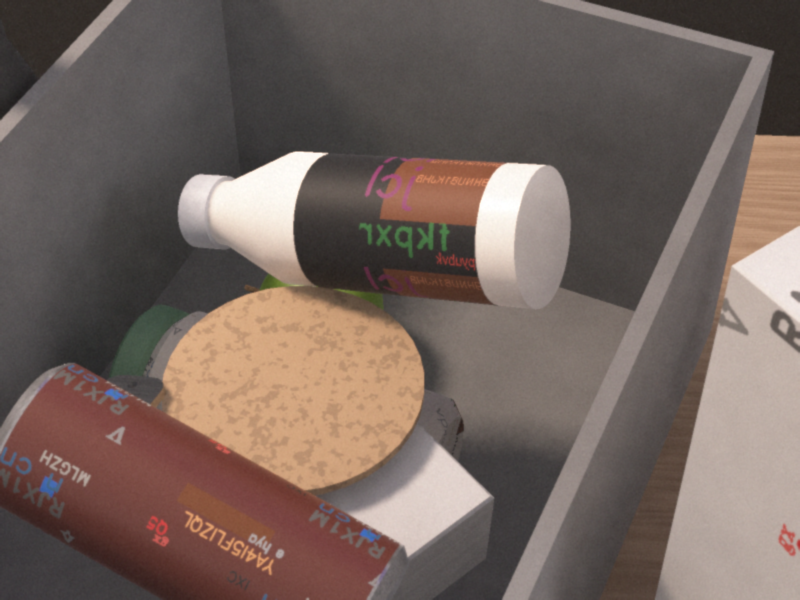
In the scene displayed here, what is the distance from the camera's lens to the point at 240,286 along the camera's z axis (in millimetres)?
753

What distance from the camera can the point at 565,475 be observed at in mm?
473

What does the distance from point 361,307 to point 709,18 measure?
0.62 meters

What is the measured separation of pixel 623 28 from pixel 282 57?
17.6cm

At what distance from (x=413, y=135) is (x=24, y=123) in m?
0.20

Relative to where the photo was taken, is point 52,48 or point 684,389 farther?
point 52,48

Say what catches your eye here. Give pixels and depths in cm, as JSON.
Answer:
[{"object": "coaster", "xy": [300, 384], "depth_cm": 56.6}]

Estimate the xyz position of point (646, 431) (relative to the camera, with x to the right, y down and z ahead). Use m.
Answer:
(0.098, 0.052, 0.605)

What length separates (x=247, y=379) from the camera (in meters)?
0.57

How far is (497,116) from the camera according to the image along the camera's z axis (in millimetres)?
689

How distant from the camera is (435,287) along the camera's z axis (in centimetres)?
56.1

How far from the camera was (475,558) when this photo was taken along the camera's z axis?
0.57 m

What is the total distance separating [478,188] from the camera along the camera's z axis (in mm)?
547

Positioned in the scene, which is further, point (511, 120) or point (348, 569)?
point (511, 120)

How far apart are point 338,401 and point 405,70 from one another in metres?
0.20

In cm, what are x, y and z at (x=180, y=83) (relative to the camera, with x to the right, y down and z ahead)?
(-10.1, -9.9, 70.0)

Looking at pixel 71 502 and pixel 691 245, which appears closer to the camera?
pixel 71 502

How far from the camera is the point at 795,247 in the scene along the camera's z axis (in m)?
0.38
